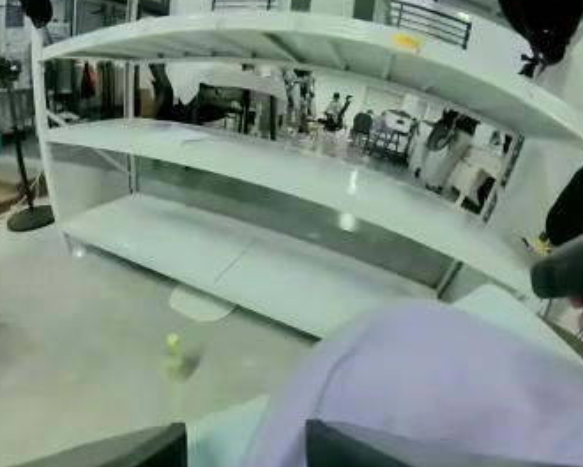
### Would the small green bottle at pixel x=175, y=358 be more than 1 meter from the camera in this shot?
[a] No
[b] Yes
[a]

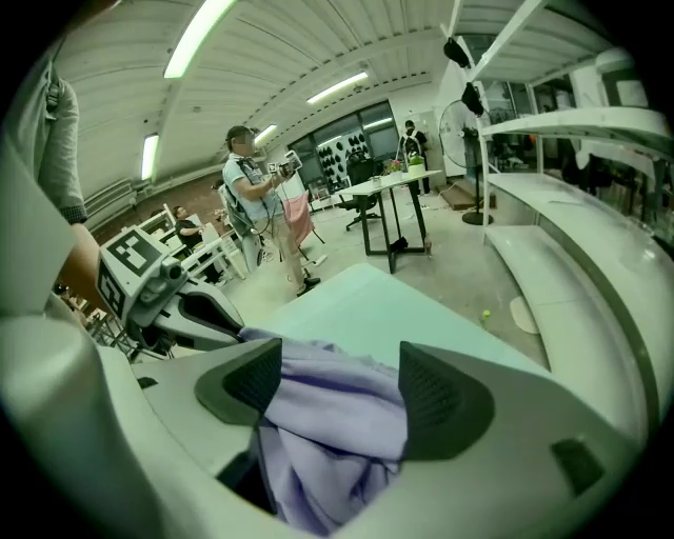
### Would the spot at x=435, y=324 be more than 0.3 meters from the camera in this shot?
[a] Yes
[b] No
[b]

